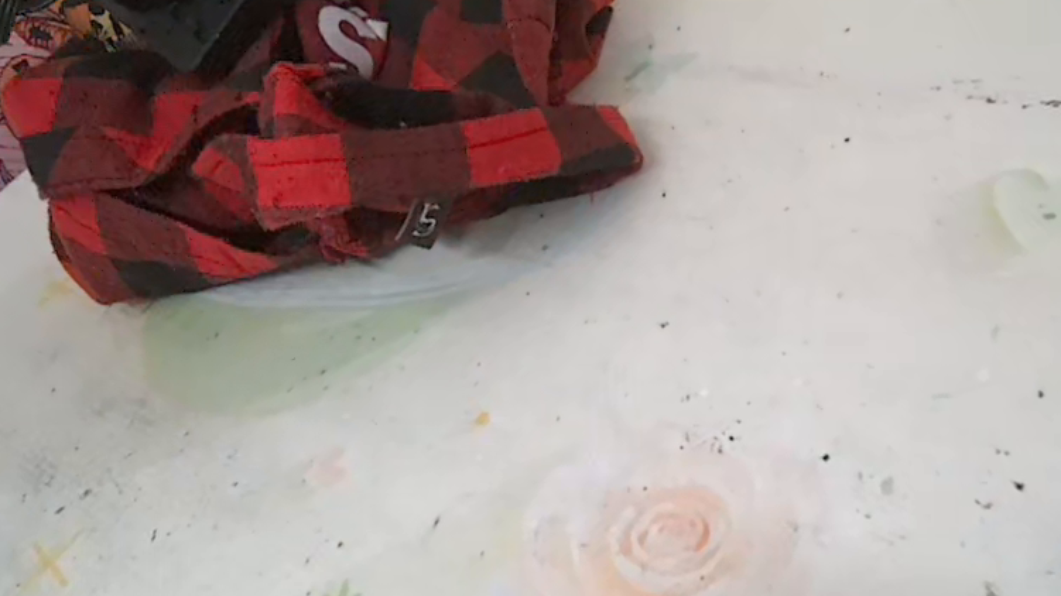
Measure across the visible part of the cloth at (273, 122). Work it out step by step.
True size ≈ 25.2 cm
Edge pixels: (40, 191), (607, 24)
Apparent size = √((607 − 40)² + (191 − 24)²) = 591 px
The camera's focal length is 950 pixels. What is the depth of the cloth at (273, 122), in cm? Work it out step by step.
Depth = focal length × true size ÷ apparent size = 950 × 25.2 ÷ 591 = 40.5 cm
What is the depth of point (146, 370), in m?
0.413
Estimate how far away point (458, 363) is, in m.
0.349
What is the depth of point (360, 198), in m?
0.357
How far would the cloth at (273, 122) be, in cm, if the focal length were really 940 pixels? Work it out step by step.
Depth = focal length × true size ÷ apparent size = 940 × 25.2 ÷ 591 = 40.1 cm
